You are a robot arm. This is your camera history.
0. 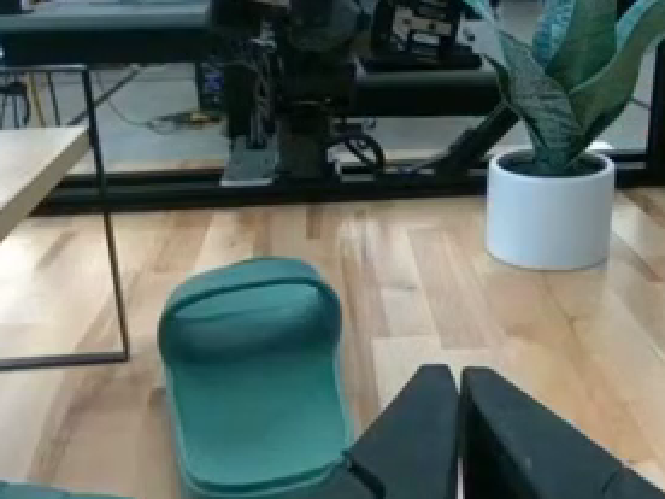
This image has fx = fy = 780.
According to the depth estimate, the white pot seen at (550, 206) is 21.6 in from the camera.
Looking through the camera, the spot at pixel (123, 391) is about 18.1 in away.
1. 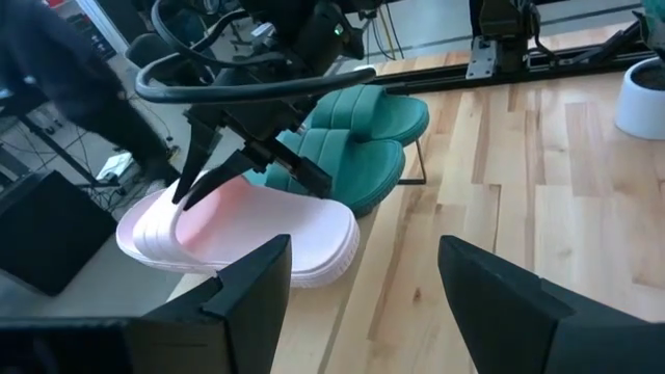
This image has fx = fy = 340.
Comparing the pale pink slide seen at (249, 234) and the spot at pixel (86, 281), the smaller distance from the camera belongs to the pale pink slide seen at (249, 234).
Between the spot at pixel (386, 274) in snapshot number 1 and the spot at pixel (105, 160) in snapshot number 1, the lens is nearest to the spot at pixel (386, 274) in snapshot number 1.
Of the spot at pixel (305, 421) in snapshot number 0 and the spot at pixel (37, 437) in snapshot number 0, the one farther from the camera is the spot at pixel (37, 437) in snapshot number 0.
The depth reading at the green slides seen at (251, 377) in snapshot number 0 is 15.4 in.
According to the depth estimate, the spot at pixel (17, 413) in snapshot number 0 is 17.7 in from the camera.
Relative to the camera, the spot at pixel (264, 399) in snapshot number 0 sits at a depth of 14.7 in.
